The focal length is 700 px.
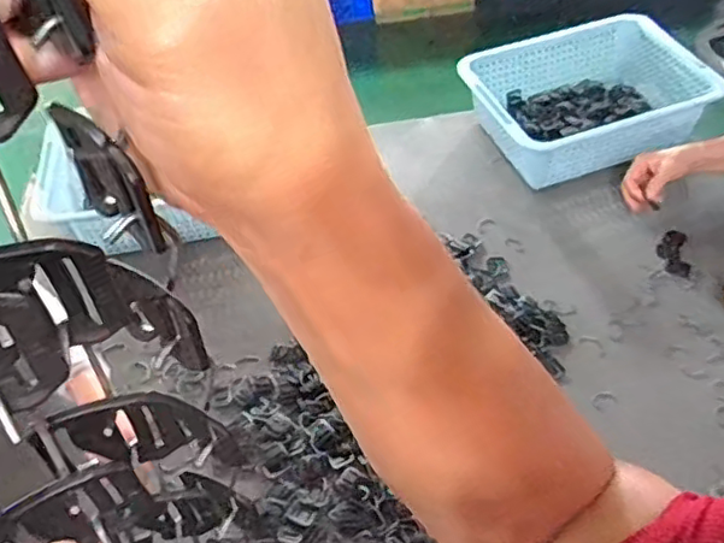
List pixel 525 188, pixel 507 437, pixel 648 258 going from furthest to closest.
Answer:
pixel 525 188, pixel 648 258, pixel 507 437

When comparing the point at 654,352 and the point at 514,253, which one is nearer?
the point at 654,352

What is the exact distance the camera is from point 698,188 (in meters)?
1.106

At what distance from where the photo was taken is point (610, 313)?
100.6 centimetres

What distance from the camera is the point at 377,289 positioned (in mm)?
180

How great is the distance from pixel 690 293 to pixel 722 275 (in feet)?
0.426

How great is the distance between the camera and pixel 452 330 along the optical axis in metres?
0.205

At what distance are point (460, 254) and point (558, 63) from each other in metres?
0.488

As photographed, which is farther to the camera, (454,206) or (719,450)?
(454,206)

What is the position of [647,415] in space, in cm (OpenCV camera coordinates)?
(38.1, 19.2, 90.6)

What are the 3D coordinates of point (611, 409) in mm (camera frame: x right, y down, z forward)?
(338, 188, 924)

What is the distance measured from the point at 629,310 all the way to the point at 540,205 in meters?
0.256

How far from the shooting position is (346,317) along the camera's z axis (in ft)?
0.617

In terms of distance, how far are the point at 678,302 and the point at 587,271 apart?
5.47 inches

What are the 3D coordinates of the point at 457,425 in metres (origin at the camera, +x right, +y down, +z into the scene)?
(0.031, 0.050, 0.224)

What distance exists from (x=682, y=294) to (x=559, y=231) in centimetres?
21.1

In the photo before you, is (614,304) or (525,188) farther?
(525,188)

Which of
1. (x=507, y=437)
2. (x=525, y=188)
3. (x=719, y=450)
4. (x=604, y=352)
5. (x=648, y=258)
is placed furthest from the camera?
(x=525, y=188)

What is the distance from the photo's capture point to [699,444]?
2.840 ft

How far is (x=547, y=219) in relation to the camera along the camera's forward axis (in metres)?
1.143

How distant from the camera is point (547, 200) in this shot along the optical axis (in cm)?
118.5

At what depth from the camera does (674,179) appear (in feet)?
3.657

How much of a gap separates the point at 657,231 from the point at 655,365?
0.248 meters
